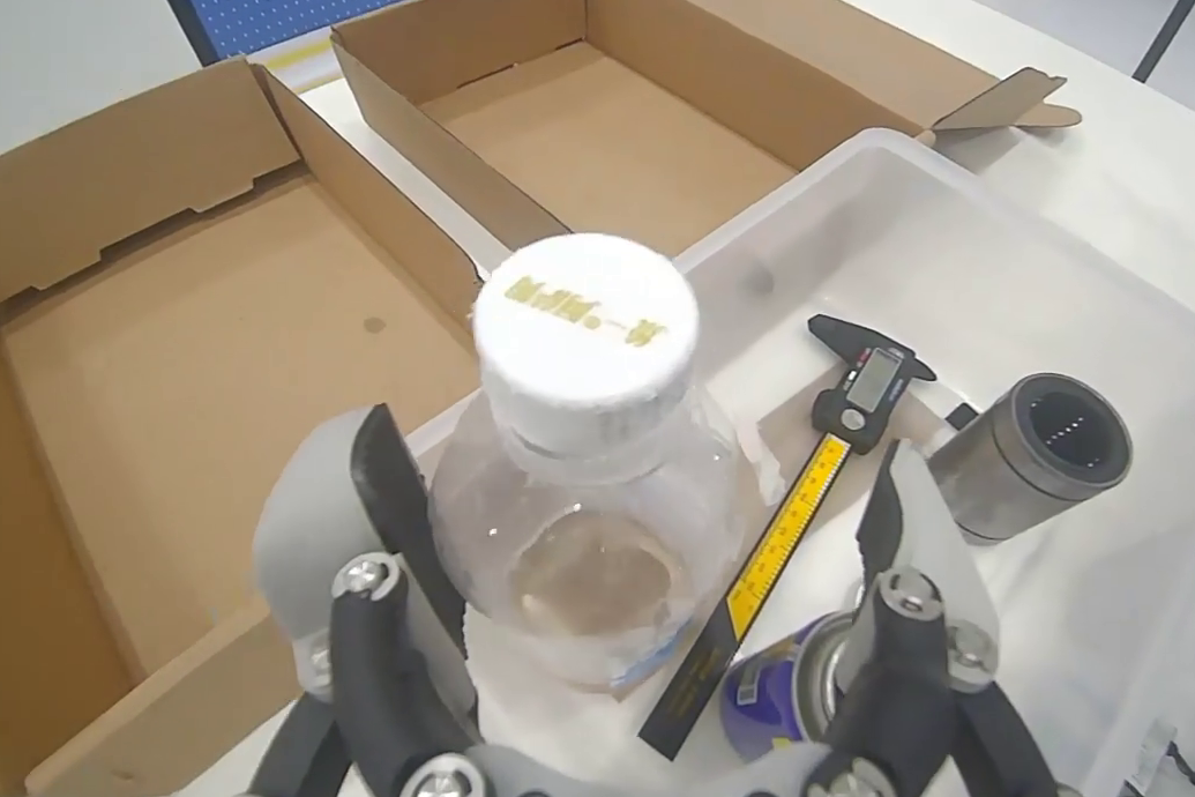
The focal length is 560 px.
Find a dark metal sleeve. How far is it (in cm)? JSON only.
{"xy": [1033, 469], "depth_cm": 20.3}
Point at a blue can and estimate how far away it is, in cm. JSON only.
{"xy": [768, 707], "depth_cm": 16.1}
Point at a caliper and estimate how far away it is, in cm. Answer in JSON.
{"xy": [785, 534], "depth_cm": 24.4}
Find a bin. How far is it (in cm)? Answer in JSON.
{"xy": [1074, 251], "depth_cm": 22.6}
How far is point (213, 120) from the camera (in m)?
0.311
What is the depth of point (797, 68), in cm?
35.0
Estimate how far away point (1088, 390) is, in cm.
21.7
